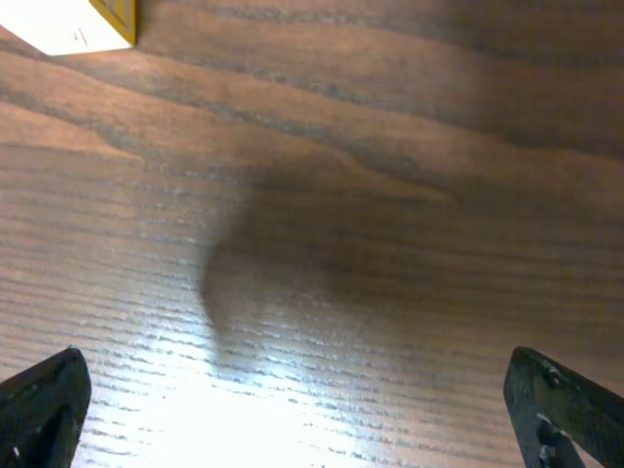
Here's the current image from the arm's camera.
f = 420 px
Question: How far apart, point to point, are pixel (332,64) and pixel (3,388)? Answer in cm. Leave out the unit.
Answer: 12.0

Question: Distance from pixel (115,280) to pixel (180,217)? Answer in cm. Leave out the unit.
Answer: 3.1

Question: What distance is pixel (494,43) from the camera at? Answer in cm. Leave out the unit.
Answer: 13.2

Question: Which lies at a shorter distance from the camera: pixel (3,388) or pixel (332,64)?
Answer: pixel (3,388)

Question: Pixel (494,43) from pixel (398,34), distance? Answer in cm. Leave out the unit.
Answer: 2.9

